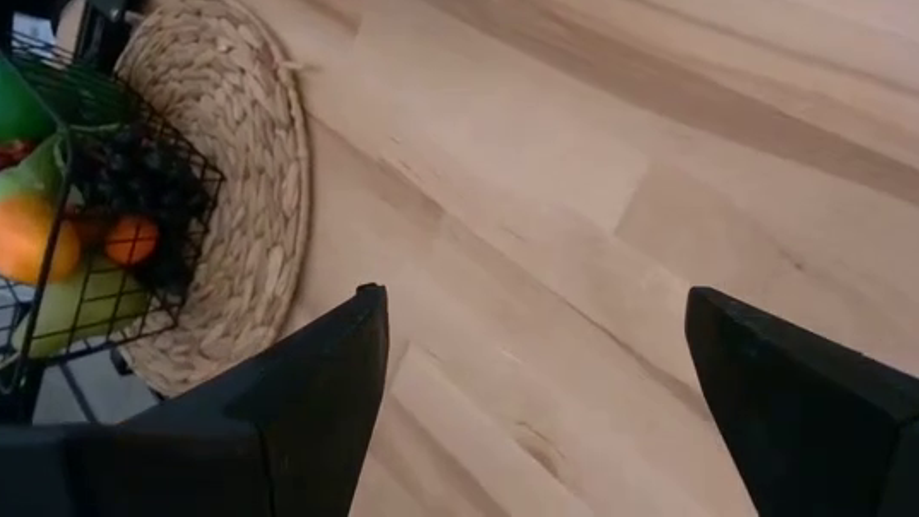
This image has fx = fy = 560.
how far the basket at [134, 190] from the green pear at [108, 310]
Answer: around 0.111m
Can you tell how far the basket is from the camera?
Answer: around 0.414m
How broad is the fruit at [134, 233]?
Answer: around 0.041m
